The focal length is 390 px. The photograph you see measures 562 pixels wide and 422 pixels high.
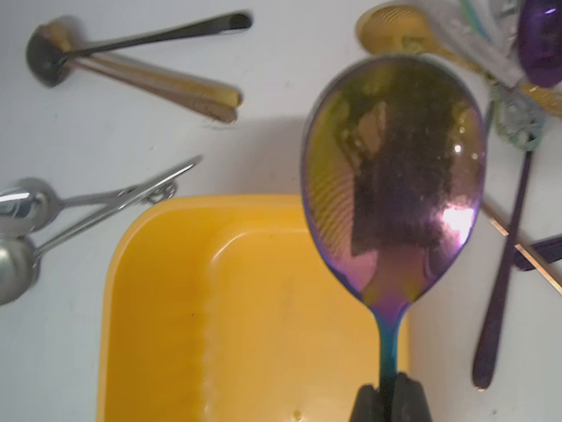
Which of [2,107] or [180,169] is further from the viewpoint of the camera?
[2,107]

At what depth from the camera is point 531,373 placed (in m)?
0.190

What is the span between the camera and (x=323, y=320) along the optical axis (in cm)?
23.8

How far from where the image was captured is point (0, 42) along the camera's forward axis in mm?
383

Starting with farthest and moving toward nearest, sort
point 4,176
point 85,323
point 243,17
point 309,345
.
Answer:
point 4,176 → point 85,323 → point 243,17 → point 309,345

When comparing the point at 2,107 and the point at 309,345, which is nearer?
the point at 309,345

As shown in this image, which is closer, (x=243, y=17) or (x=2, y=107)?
(x=243, y=17)

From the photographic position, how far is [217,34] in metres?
0.282

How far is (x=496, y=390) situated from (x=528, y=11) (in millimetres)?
192

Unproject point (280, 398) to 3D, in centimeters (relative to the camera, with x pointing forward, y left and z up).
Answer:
(25.2, -0.3, -10.6)

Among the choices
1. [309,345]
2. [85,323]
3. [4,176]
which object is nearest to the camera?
[309,345]

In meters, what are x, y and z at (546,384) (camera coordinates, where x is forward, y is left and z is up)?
(0.187, -0.140, -0.086)

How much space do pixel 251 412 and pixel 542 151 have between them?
0.748ft

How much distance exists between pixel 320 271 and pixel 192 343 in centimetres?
9.7

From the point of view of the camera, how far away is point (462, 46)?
0.201m

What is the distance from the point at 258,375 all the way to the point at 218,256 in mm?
74

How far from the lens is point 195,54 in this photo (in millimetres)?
291

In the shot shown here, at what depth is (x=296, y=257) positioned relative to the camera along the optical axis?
0.247 m

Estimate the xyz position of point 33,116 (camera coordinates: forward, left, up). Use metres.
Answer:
(0.362, 0.199, 0.075)

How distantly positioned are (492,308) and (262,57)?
0.681 ft

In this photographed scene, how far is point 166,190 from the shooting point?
0.298m

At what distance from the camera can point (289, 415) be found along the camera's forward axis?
249 mm

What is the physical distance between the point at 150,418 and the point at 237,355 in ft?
0.178
